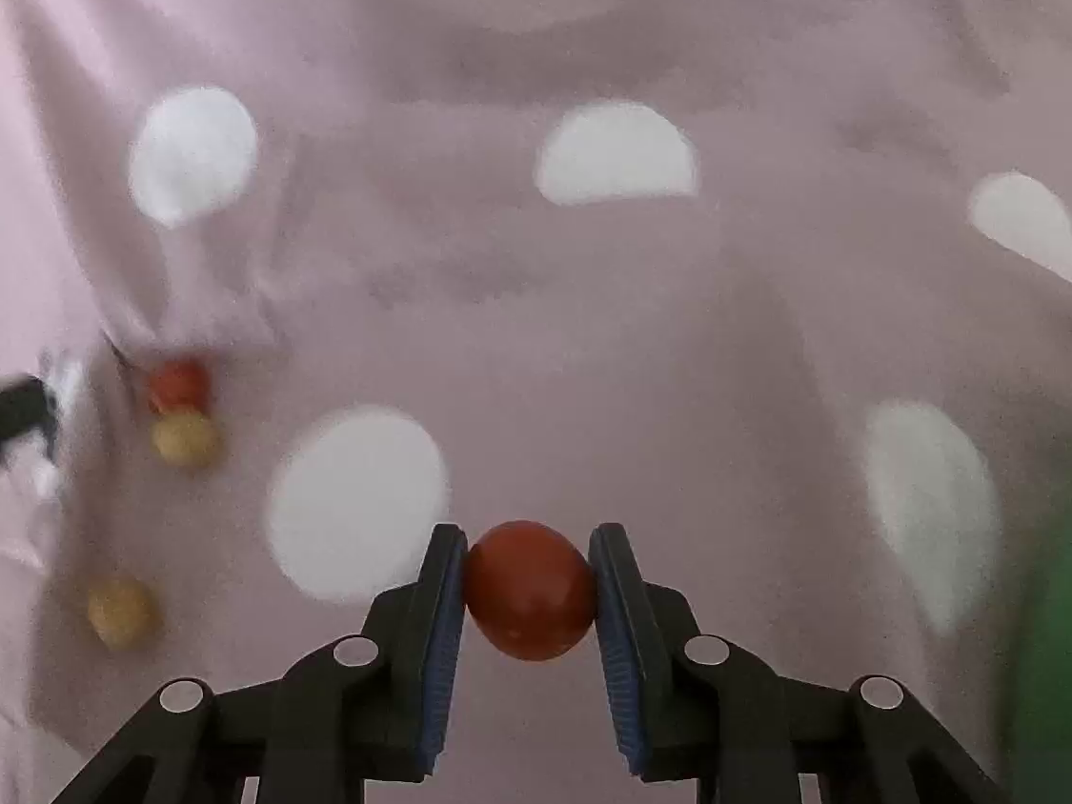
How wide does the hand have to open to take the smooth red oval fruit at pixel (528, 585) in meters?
0.028
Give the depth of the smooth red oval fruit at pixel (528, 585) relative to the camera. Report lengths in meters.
0.106
